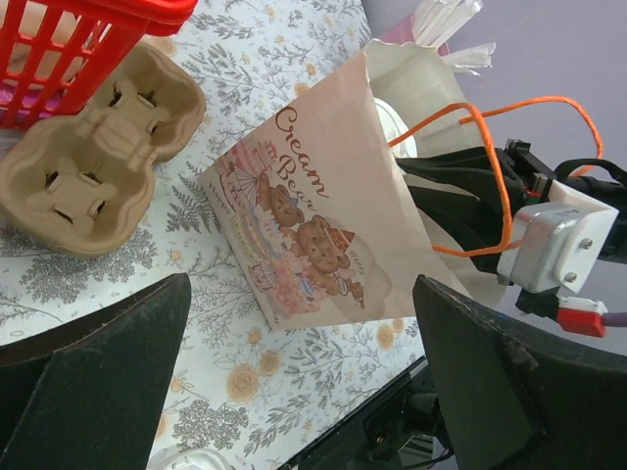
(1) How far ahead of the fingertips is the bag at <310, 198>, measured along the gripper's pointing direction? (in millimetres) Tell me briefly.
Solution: About 161 mm, forward only.
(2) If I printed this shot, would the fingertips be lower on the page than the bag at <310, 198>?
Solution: Yes.
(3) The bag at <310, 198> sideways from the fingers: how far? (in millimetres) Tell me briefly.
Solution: 4 mm to the right, roughly.
